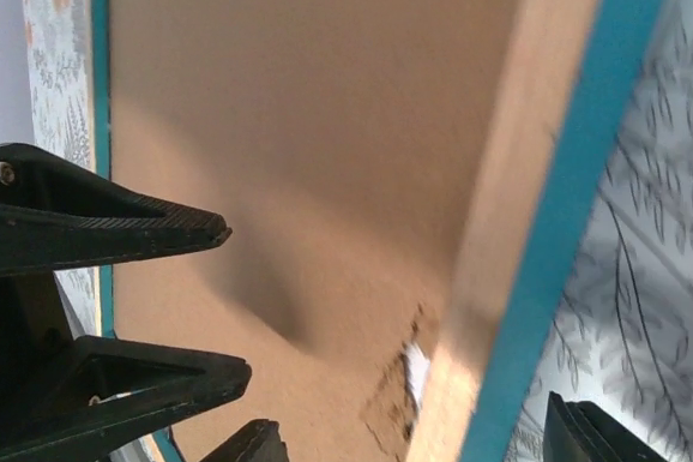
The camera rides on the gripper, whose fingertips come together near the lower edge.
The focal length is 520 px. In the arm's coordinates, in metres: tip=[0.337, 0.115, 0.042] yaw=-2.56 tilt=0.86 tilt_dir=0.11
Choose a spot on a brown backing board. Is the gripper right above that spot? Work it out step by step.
Brown backing board: at (305, 84)
Spot straight below the gripper: (481, 419)
Error right in the picture ~ -0.071 m
Error up in the picture ~ 0.083 m
Picture right, in the arm's axes = (cos(yaw), sin(yaw)) = (cos(-2.56), sin(-2.56)) = (-0.836, -0.549)
Picture up, in the arm's axes = (-sin(yaw), cos(yaw)) = (0.549, -0.836)
Move = error right * picture right + error up * picture up = -0.071 * (-0.836, -0.549) + 0.083 * (0.549, -0.836) = (0.105, -0.030) m
Goal = tip + move = (0.337, 0.115) + (0.105, -0.030) = (0.442, 0.085) m
Distance to move = sqrt(0.105**2 + (-0.030)**2) = 0.109 m
Lined up (within 0.02 m)? 0.109 >= 0.02, so no
